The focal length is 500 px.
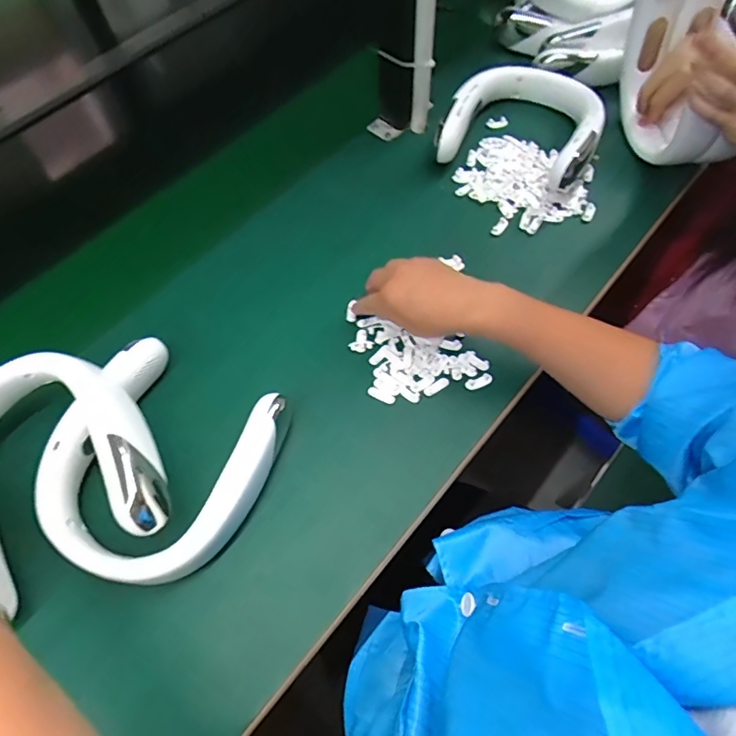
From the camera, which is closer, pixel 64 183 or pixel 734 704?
pixel 734 704

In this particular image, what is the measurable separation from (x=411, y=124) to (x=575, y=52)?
26.2cm

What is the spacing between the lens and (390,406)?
20.62 inches

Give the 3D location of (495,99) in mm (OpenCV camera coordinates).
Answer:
(181, -380, 715)

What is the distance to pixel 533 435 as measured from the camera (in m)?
1.240

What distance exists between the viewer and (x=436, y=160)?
0.645 metres

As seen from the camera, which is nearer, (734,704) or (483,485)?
(734,704)

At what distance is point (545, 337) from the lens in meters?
0.458

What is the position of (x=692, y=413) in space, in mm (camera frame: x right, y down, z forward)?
(248, 35, 386)

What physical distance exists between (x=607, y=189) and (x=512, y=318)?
0.350m

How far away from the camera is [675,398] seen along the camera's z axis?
404 millimetres

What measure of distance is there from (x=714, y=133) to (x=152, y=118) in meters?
1.693

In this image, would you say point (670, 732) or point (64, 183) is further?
point (64, 183)

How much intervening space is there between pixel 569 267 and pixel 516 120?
0.763 ft

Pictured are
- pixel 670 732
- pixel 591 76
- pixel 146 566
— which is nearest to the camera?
pixel 670 732

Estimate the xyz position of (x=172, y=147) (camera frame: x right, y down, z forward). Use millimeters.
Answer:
(-696, -783, 1796)

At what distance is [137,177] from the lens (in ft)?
6.502

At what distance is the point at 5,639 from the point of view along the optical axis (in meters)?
0.315

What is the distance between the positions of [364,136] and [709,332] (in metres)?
0.580

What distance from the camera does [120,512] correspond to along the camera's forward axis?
1.283 ft

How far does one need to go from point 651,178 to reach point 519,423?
0.681m

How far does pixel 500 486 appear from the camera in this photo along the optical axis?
4.243ft

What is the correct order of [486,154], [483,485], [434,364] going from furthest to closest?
[483,485] → [486,154] → [434,364]
